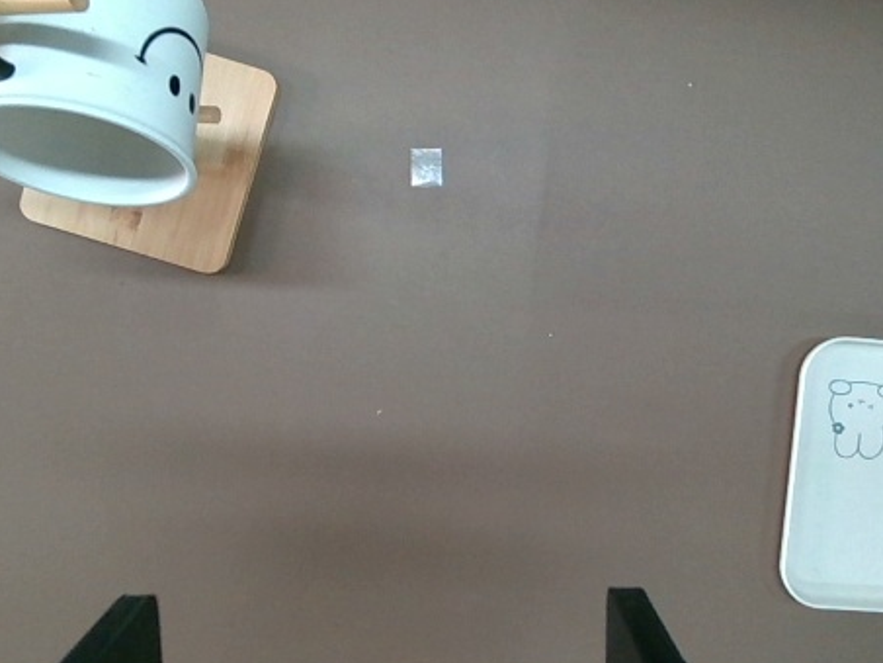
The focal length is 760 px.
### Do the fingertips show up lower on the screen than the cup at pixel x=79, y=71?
Yes.

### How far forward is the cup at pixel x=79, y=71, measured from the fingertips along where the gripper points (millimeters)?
~137 millimeters.

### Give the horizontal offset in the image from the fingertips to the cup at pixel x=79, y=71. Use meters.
Left by 0.126 meters.

